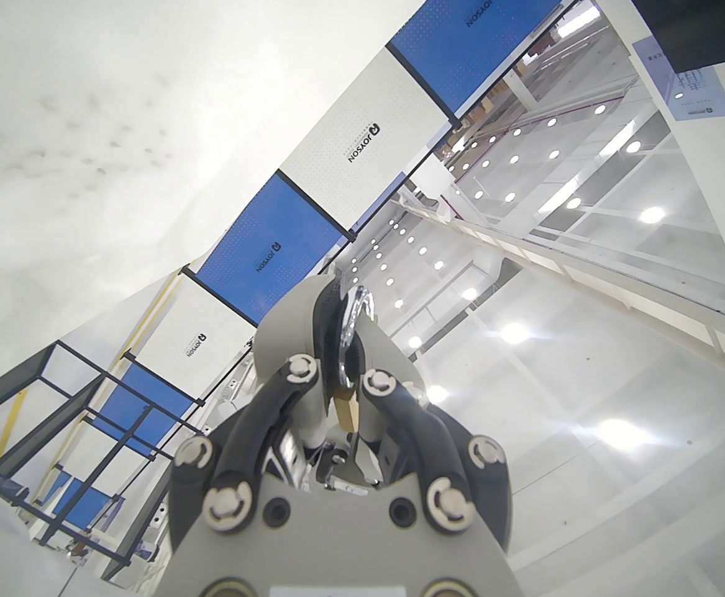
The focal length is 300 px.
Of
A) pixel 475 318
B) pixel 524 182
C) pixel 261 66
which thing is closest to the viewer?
pixel 261 66

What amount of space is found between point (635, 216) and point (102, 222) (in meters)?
5.88

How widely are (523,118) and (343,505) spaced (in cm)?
930.3

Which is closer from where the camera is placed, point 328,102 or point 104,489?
point 328,102

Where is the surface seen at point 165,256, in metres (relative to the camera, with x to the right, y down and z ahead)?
(-0.256, -0.055, 0.369)

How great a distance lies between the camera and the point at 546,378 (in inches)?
181.64

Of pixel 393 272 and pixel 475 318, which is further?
pixel 393 272

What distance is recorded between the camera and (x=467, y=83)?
252.8cm

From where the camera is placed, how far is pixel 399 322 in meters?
7.62

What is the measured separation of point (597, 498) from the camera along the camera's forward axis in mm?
3682

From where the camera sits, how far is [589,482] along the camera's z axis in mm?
3832

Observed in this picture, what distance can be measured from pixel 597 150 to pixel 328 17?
21.412ft

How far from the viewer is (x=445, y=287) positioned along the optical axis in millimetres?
7081

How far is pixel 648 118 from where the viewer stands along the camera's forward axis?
14.193 ft

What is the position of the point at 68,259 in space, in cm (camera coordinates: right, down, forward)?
(-19.9, -2.7, 18.2)

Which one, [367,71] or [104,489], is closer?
[367,71]

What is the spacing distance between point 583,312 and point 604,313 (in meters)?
0.28

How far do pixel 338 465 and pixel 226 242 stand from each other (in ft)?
10.67

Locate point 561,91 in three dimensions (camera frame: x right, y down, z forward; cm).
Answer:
(431.9, -448.2, 638.7)

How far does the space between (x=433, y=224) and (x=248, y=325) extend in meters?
6.38

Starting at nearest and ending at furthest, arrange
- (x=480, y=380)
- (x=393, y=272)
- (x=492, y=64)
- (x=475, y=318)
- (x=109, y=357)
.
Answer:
(x=492, y=64)
(x=109, y=357)
(x=480, y=380)
(x=475, y=318)
(x=393, y=272)

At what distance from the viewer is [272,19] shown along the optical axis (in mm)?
172

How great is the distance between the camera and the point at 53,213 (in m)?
0.14
